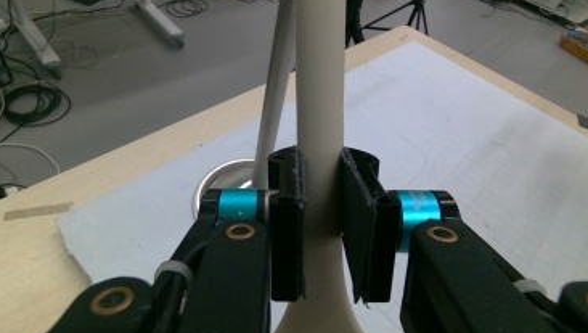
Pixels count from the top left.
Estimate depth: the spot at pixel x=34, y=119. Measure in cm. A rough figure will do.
128 cm

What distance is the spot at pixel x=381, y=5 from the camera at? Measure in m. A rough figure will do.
2.63 m

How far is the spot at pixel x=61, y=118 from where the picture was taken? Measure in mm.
1324 mm

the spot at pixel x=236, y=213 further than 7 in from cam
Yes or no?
No

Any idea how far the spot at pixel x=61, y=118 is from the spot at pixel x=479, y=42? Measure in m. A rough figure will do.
2.63 m

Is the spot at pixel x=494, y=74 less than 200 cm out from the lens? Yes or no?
Yes

